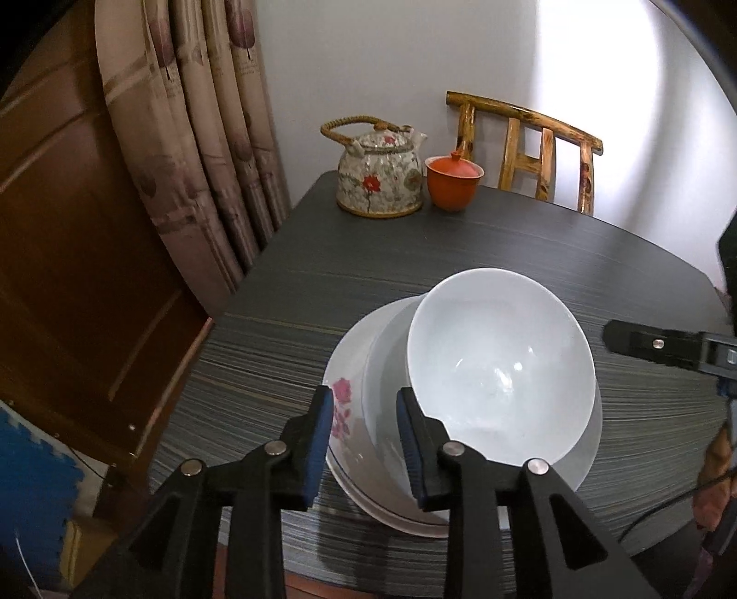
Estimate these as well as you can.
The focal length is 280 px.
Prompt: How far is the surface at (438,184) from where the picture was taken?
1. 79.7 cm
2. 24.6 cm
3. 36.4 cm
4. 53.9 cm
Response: 3. 36.4 cm

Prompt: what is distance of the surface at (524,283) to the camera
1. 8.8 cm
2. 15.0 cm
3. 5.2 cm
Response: 2. 15.0 cm

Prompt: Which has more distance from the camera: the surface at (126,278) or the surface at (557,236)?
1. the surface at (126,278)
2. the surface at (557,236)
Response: 1. the surface at (126,278)

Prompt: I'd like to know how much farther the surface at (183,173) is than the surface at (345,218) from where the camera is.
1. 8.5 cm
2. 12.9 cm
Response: 1. 8.5 cm

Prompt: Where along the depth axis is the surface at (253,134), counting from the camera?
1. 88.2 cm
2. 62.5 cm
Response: 2. 62.5 cm

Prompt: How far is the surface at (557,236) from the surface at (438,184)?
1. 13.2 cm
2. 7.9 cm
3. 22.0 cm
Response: 3. 22.0 cm

